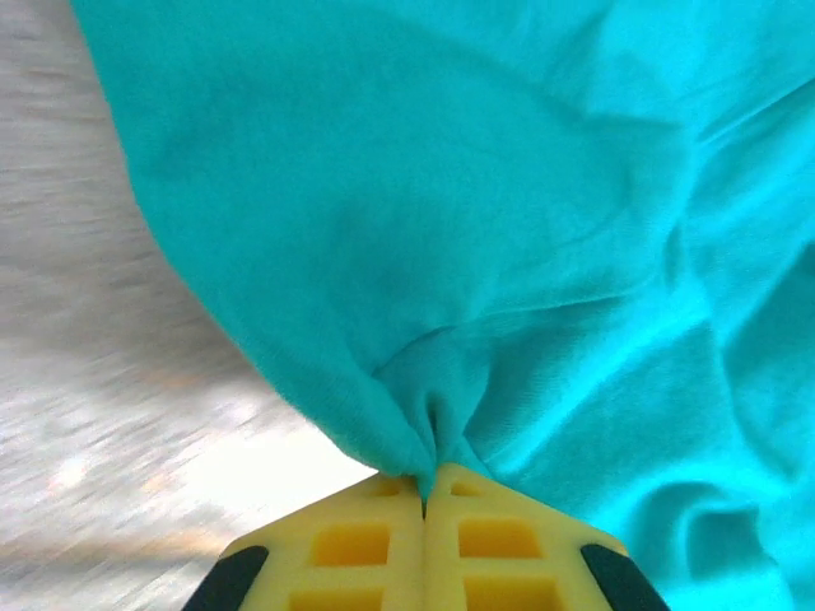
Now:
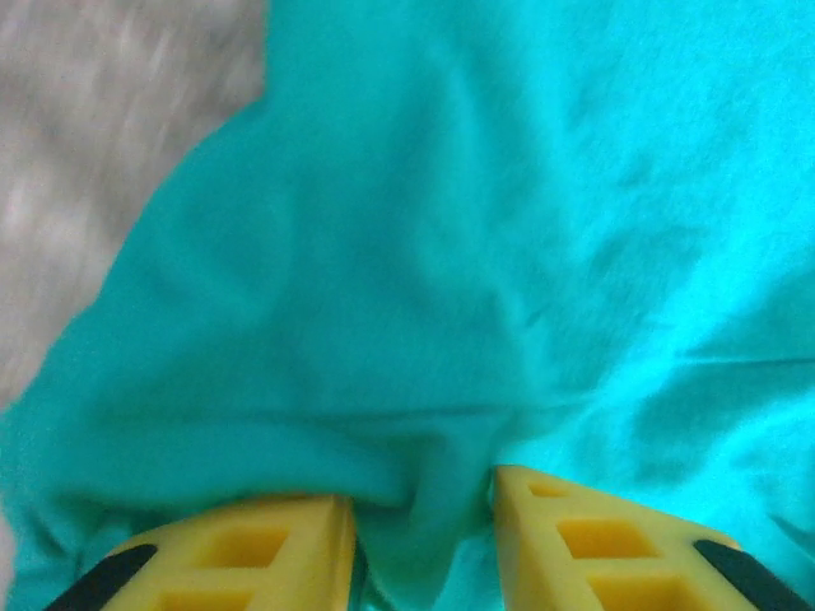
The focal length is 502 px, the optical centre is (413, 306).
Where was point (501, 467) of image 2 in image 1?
moved
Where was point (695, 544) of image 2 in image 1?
on the gripper
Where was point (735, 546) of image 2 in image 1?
on the gripper
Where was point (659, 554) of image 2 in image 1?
on the gripper
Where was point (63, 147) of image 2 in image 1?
out of view
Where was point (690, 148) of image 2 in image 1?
out of view
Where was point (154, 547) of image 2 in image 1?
on the gripper
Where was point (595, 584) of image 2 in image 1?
on the gripper
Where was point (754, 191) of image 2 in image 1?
out of view
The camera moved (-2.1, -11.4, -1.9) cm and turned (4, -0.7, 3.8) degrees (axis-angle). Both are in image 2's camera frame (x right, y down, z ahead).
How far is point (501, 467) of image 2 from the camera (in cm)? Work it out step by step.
In image 1: it moved, so can't triangulate
Estimated depth ≈ 8.7 cm
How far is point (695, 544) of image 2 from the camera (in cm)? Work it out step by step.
In image 1: it moves with the camera, so can't triangulate
Estimated depth ≈ 6.1 cm
